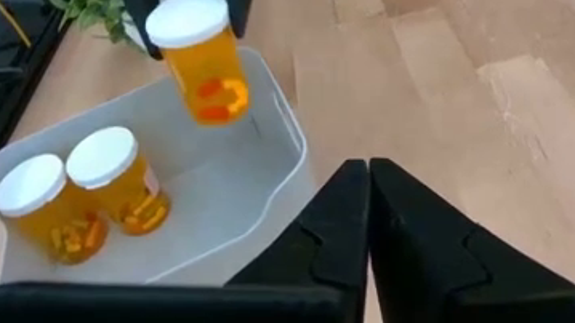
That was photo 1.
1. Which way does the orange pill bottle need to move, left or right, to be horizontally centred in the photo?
right
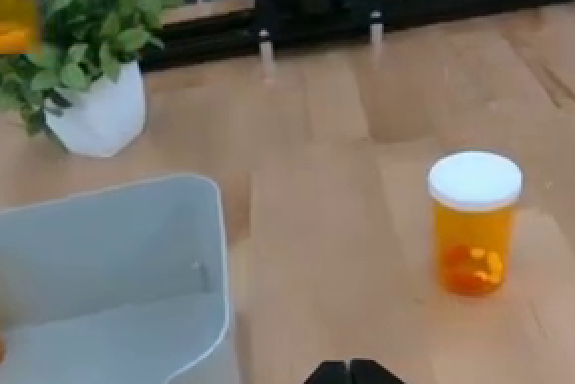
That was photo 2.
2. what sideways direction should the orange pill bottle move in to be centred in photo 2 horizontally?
left
